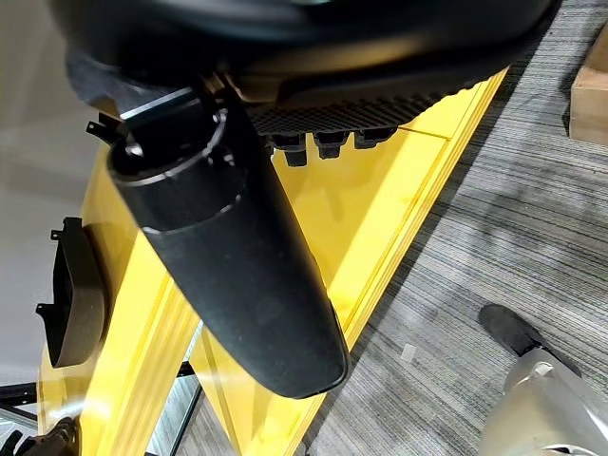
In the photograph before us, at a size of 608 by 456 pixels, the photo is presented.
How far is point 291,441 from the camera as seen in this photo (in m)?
0.65

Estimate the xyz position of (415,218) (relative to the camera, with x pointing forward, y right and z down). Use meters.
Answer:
(0.545, 0.214, -0.032)

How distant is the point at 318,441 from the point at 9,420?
2.465 ft

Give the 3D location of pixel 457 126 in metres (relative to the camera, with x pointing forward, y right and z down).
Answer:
(0.503, 0.270, -0.187)

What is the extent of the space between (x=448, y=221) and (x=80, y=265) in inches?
27.59

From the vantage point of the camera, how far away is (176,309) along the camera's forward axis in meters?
0.32

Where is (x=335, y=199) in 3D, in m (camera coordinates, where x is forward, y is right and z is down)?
(0.653, 0.076, -0.079)

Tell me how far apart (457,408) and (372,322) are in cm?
24.7

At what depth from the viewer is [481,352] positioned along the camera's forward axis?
1.934ft

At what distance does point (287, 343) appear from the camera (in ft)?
0.27

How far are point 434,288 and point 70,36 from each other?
725mm

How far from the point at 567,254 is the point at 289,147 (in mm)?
638

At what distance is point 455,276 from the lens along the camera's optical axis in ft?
2.10

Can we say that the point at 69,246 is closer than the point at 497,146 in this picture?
Yes

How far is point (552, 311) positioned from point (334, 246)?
0.42m

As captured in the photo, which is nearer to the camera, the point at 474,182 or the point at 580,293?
the point at 580,293

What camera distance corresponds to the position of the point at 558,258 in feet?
1.74

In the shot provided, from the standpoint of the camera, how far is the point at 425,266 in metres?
0.69

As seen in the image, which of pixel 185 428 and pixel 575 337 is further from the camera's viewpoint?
pixel 185 428

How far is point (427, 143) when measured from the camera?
53.1 cm

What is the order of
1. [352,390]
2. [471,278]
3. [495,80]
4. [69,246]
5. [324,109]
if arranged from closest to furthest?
[324,109] < [69,246] < [495,80] < [471,278] < [352,390]

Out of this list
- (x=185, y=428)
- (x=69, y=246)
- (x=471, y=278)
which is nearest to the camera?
(x=69, y=246)

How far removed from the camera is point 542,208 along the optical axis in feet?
1.82
